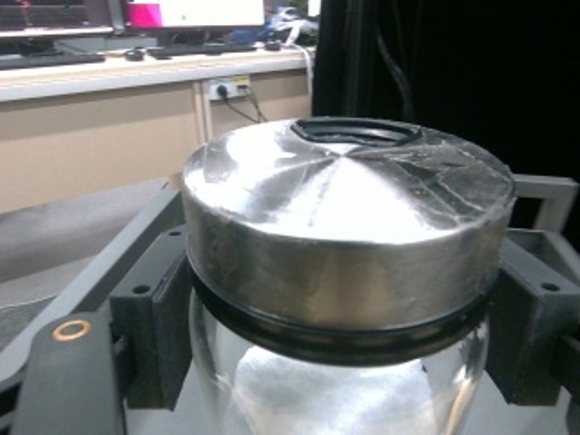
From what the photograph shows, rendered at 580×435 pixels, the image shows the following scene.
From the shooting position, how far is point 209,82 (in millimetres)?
1515

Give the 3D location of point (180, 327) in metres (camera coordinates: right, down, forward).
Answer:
(-0.023, 0.023, 0.082)

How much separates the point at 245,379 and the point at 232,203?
31 millimetres

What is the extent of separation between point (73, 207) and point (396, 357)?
7.095ft

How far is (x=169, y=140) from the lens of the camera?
1.554m

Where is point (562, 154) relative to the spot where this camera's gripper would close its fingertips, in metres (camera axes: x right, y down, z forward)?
(0.644, -0.158, 0.817)

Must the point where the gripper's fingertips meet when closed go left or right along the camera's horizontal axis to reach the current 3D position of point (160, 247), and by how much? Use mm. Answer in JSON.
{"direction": "left", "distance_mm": 40}

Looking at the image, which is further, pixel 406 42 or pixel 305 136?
pixel 406 42

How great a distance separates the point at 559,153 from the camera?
934 millimetres

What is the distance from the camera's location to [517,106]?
38.38 inches

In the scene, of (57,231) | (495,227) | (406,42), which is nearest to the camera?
(495,227)

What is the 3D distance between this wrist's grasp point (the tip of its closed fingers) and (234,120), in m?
1.594

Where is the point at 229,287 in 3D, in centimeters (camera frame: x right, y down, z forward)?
(-1.0, 1.1, 6.4)

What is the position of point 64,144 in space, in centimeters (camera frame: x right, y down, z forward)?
(-77.4, -25.2, 135.4)

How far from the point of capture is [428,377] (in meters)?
0.065

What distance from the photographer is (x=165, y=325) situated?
0.245 ft

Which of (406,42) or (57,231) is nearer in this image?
(406,42)

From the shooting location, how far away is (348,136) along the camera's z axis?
0.086 metres

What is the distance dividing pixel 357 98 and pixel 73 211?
1452 mm

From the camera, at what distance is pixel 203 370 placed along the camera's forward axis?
0.254 feet

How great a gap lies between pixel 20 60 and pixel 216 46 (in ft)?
2.450

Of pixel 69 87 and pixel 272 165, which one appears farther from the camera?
pixel 69 87

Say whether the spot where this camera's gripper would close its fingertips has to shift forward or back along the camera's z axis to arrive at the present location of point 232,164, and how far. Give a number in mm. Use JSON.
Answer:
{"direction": "back", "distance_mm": 38}

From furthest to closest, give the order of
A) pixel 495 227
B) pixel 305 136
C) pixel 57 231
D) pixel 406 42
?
pixel 57 231, pixel 406 42, pixel 305 136, pixel 495 227

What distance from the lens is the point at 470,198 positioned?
2.46 inches

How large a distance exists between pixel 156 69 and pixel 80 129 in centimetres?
34.1

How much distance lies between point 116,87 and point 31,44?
559 millimetres
